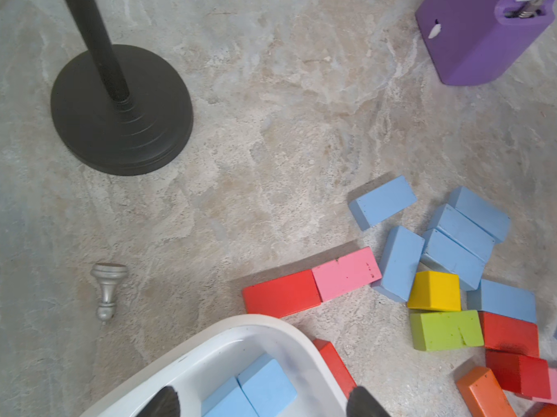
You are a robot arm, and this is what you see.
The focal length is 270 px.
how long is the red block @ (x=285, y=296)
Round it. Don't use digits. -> Six centimetres.
